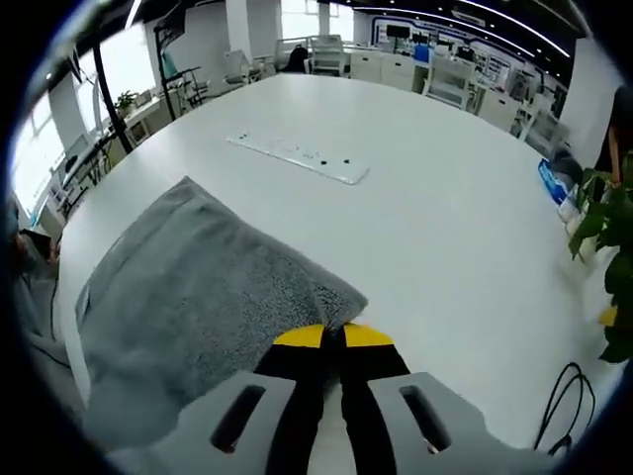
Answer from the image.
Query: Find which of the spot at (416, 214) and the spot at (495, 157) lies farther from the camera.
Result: the spot at (495, 157)
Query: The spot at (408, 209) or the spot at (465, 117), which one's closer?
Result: the spot at (408, 209)
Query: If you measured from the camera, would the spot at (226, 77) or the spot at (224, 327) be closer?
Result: the spot at (224, 327)
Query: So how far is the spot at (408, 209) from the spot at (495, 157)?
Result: 332mm
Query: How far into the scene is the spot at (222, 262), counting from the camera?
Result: 170mm
